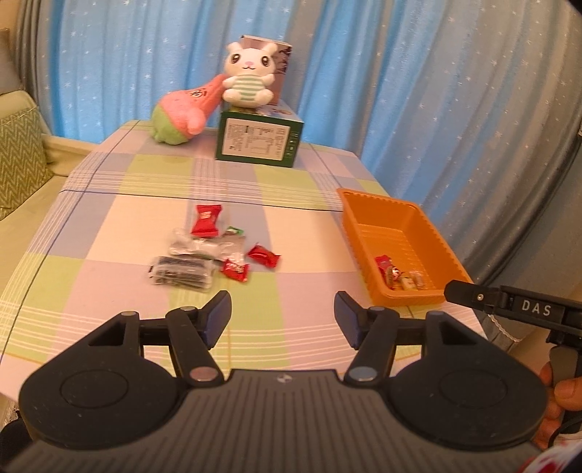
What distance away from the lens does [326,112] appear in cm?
96.0

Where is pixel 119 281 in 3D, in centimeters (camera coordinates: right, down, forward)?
(-22.7, 7.0, 32.4)

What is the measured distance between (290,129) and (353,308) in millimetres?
601

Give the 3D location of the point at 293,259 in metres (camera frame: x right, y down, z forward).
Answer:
(0.015, 0.048, 0.446)

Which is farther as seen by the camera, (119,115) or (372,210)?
(119,115)

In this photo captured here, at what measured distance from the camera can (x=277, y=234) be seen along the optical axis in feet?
1.599

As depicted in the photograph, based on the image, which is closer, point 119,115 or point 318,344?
point 318,344

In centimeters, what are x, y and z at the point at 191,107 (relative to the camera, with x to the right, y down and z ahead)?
(-23.6, -31.6, 62.2)

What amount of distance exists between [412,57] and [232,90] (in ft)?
2.182

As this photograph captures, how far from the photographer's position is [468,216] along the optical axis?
3.533ft

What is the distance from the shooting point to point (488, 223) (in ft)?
3.253

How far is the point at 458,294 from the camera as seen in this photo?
0.658ft

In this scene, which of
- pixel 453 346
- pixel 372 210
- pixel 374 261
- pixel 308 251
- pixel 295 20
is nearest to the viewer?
pixel 453 346

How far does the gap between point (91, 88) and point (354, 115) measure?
116.0 centimetres

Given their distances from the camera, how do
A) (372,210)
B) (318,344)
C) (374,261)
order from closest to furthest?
(318,344), (374,261), (372,210)

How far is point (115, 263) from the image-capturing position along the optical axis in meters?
0.342

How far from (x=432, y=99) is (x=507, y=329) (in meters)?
1.133

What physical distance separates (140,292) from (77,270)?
112 millimetres

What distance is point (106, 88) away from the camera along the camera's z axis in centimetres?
89.5

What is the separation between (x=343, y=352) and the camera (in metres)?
0.330

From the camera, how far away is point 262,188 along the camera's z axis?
1.948ft

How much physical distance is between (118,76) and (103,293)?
102.9 centimetres

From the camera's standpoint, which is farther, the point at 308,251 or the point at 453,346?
the point at 308,251
